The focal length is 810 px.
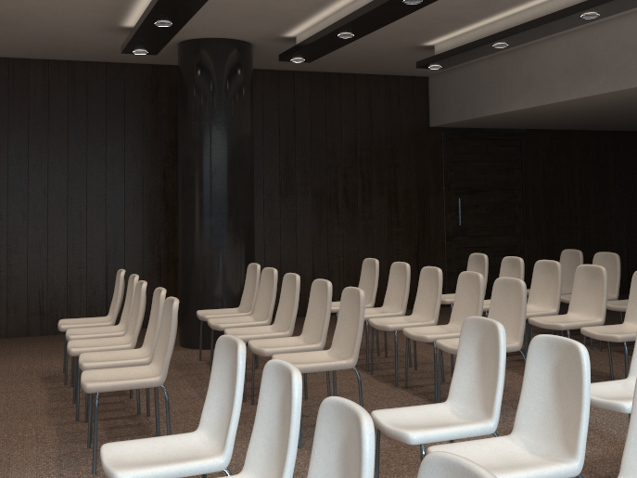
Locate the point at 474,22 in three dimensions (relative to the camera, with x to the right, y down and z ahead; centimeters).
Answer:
(150, -207, 762)

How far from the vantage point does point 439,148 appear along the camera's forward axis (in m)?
11.1

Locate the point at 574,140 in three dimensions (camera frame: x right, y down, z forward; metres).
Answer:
(3.79, -1.45, 11.88)

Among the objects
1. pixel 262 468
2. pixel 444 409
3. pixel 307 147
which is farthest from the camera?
pixel 307 147

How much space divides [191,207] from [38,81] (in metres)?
2.61

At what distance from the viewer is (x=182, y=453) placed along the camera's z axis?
11.2ft

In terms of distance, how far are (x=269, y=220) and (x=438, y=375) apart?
4.79 m

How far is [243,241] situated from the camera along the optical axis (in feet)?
27.6

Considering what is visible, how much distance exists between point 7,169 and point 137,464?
22.3ft

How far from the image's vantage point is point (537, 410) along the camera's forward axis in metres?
3.42

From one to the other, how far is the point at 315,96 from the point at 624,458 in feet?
26.4

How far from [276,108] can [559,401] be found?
294 inches

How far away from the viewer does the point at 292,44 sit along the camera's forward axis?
8565 mm

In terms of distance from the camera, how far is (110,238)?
9.62 metres

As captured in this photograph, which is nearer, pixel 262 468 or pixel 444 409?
pixel 262 468

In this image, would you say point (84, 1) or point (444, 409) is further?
point (84, 1)

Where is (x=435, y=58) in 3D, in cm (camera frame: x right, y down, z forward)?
(124, -191, 845)

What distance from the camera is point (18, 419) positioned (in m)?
5.81

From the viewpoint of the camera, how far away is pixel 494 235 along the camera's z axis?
11.5m

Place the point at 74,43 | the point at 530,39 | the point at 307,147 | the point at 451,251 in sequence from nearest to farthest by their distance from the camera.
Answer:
the point at 530,39
the point at 74,43
the point at 307,147
the point at 451,251

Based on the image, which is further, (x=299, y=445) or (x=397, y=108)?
(x=397, y=108)

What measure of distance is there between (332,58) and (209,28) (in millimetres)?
2166

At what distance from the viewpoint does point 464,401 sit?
397 cm
